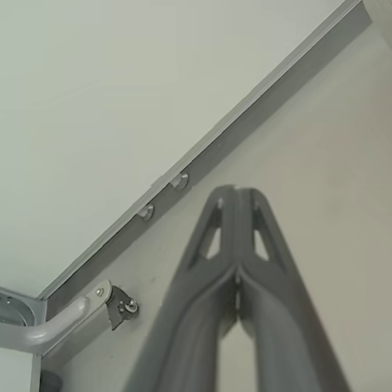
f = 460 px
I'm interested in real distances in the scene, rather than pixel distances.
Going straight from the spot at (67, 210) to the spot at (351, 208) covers 492 mm.
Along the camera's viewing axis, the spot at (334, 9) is 659 mm out.
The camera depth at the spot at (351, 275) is 555 mm.
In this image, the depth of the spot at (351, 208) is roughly 594 mm.
